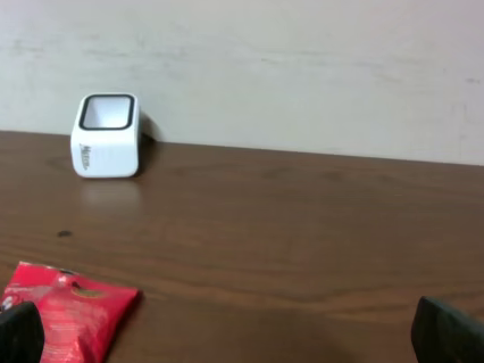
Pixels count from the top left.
What is the projected distance from the fingertips to the white barcode scanner near column 105, row 133 along the approach direction? No need to be exact. Reply in plain English.

Along where the gripper points, the separation between its tips and the white barcode scanner near column 105, row 133 is 40 cm.

What's the approach distance from the fingertips to the red packet near column 82, row 304? No need to be exact. Reply in plain English.

In the gripper's forward direction, the gap from the tips to the red packet near column 82, row 304 measures 14 cm.

Could you work out how far sideways the hand must move to line up with the red packet near column 82, row 304? No need to be exact. Reply in plain English.

In the left-right direction, the red packet near column 82, row 304 is displaced from the claw by 10 cm to the left.

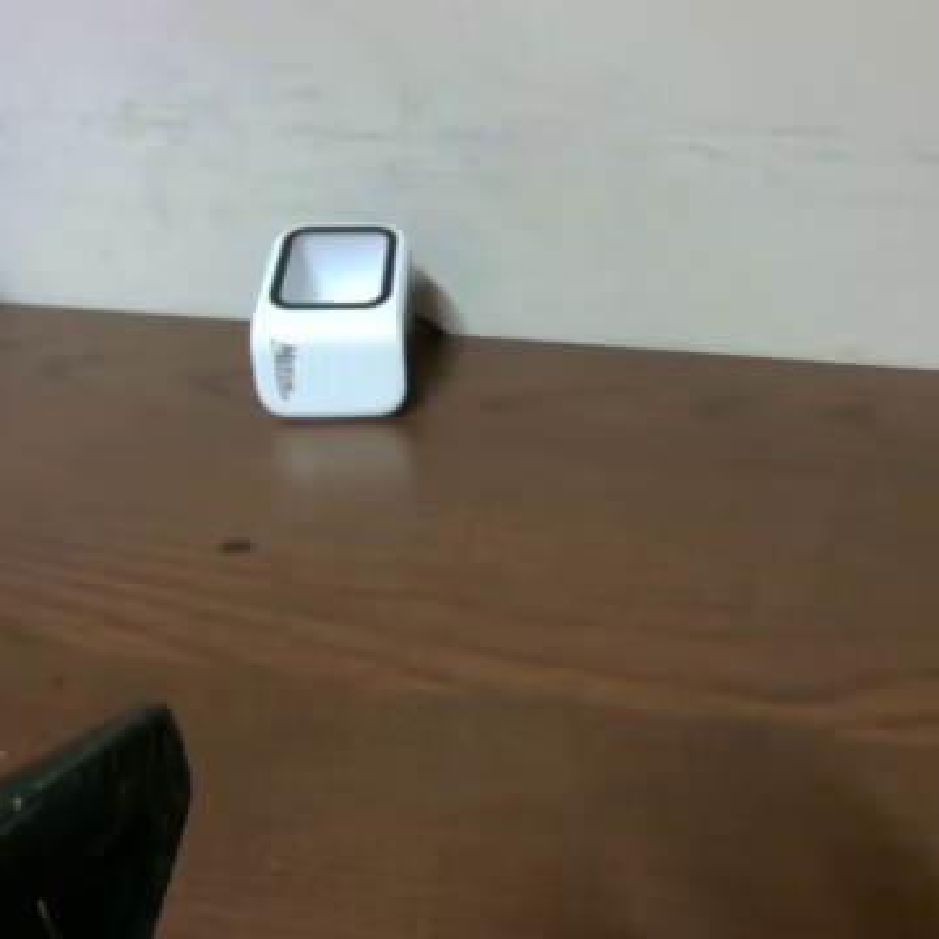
What is the projected distance from the fingertips to the white barcode scanner near column 329, row 322 along the approach direction? No need to be exact. Reply in plain English.

Along where the gripper points, the separation between its tips and the white barcode scanner near column 329, row 322 is 40 cm.

Could you work out how far sideways the hand must move to line up with the white barcode scanner near column 329, row 322? No need to be exact. Reply in plain English.

In the left-right direction, the white barcode scanner near column 329, row 322 is displaced from the claw by 15 cm to the left.

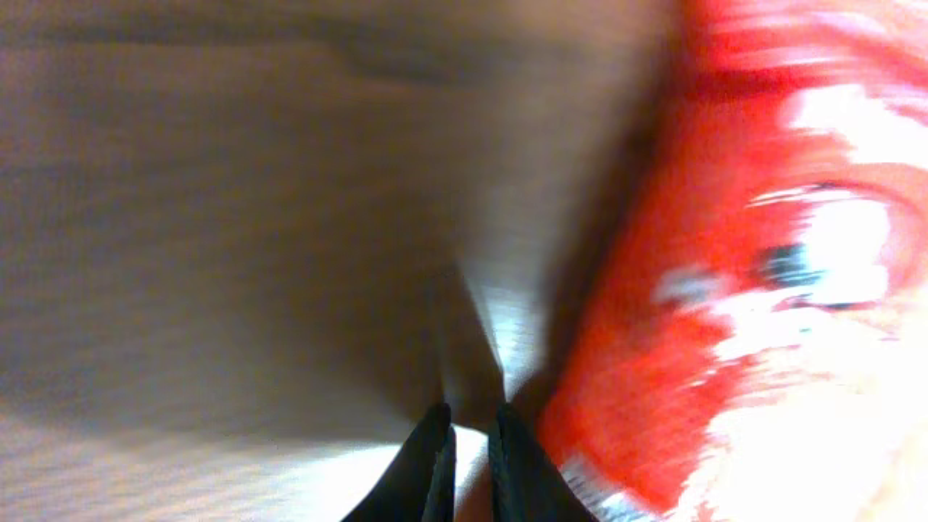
Could you work out how far sideways the hand must move to line up with the red packet near column 735, row 412? No need to be exact. Reply in plain English.

In the left-right direction, the red packet near column 735, row 412 is displaced from the claw by 5 cm to the right.

